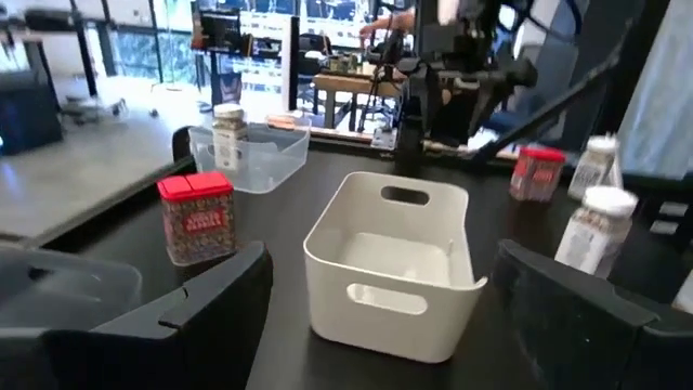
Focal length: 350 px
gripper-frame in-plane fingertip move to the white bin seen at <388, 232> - Right 38 mm and down 139 mm.
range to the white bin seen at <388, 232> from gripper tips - 344 mm.
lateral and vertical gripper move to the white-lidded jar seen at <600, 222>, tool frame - Right 244 mm and down 88 mm.
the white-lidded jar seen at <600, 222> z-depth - 353 mm.
